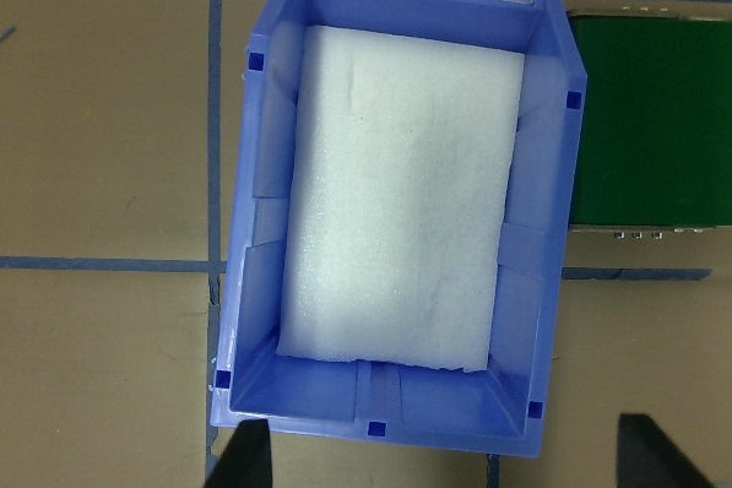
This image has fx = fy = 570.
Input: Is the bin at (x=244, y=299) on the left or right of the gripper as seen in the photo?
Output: left
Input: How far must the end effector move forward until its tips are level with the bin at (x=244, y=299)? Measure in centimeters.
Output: 18.6
